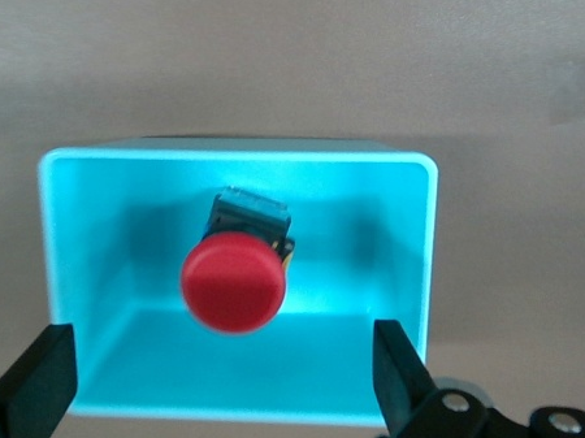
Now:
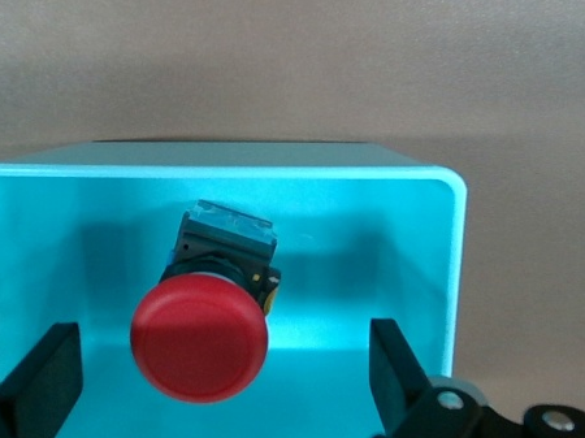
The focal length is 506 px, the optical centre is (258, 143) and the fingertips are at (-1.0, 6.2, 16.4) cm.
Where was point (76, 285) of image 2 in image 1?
[124, 255]
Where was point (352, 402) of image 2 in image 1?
[350, 354]
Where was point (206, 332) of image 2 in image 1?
[238, 277]
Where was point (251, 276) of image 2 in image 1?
[271, 242]
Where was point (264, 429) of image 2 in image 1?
[279, 370]
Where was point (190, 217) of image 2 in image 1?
[220, 198]
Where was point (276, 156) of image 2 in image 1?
[292, 146]
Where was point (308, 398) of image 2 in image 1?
[315, 349]
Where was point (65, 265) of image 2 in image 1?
[117, 238]
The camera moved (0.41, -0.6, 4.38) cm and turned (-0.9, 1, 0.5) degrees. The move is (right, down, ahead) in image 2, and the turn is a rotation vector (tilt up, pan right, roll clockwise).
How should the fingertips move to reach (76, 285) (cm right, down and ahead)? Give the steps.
In image 1: (124, 255)
Lens distortion: small
With the camera's turn undone = (124, 255) rotated by (0.9, -1, -0.5) degrees = (116, 248)
Shift in x = 116 - 76 = 40 px
Pixels from centre = 116 - 258 = -142 px
Depth = (focal length * move right - pixels from centre * move ahead) / shift = (506 * 0.41 - (-142) * 4.38) / 40 = (207.46 - (-621.96)) / 40 = 829.42 / 40 = 20.7 cm
Right of the camera = (x - centre x) * depth / focal length = (76 - 258) * 20.7 / 506 = -7.4 cm
Down from the camera = (y - centre y) * depth / focal length = (285 - 143) * 20.7 / 506 = 5.8 cm
Offset = (right, down, depth) - fingertips = (-7.4, 5.8, 20.7) - (-1.0, 6.2, 16.4) = (-6.4, -0.4, 4.3) cm
Between the fingers? no
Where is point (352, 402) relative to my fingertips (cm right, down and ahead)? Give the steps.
In image 1: (350, 354)
Lens distortion: small
With the camera's turn undone = (350, 354) rotated by (0.9, -1, -0.5) degrees = (342, 343)
Shift in y = 343 - 402 = -59 px
Pixels from centre = 343 - 143 = 200 px
Depth = (focal length * move down - pixels from centre * move ahead) / shift = (506 * (-0.6) - 200 * 4.38) / (-59) = (-303.6 - 876) / (-59) = -1179.6 / (-59) = 20.0 cm
Right of the camera = (x - centre x) * depth / focal length = (352 - 258) * 20.0 / 506 = 3.7 cm
Down from the camera = (y - centre y) * depth / focal length = (402 - 143) * 20.0 / 506 = 10.2 cm
Offset = (right, down, depth) - fingertips = (3.7, 10.2, 20.0) - (-1.0, 6.2, 16.4) = (4.7, 4.0, 3.6) cm
Between the fingers? no
